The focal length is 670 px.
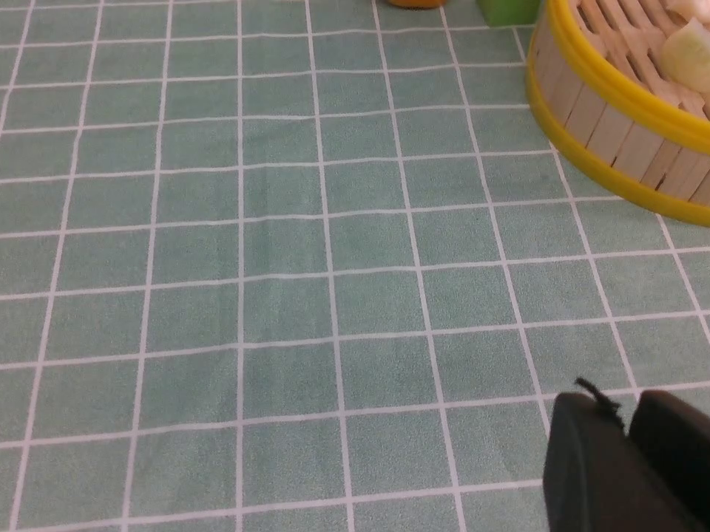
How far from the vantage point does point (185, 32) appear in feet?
1.502

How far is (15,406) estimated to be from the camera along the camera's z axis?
12.15 inches

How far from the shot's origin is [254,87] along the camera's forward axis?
430 mm

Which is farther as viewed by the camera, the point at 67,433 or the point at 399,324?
the point at 399,324

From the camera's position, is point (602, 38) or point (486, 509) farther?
point (602, 38)

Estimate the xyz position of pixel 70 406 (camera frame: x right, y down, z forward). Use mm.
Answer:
(-131, 65, 309)

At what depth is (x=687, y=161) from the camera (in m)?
0.346

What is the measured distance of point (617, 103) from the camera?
351 mm

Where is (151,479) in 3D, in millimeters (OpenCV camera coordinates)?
(-89, 93, 291)

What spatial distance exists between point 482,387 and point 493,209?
11.0cm

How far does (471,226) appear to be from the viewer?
371 mm

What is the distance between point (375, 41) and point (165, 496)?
31.9 cm

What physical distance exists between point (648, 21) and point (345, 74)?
0.194 metres

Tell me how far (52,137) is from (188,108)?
0.082 m

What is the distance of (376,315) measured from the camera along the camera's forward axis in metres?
0.338

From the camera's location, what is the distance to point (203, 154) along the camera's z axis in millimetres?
397

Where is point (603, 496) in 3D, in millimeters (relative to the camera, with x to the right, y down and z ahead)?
(30, 28, 80)

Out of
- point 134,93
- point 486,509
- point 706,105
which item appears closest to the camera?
point 486,509

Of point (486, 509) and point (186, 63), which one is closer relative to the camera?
point (486, 509)

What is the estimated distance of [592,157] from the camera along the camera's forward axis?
0.383m

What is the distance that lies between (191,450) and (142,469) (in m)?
0.022

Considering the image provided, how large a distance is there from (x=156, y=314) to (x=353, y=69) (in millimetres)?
210

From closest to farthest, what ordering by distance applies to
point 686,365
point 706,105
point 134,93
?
point 686,365 → point 706,105 → point 134,93
